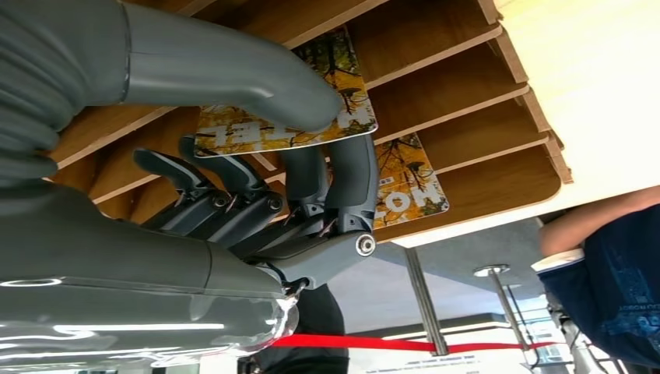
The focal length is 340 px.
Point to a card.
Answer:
(257, 125)

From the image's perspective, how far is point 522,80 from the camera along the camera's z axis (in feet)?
0.410

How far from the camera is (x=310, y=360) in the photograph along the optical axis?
723mm

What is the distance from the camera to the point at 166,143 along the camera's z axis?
16.6 cm
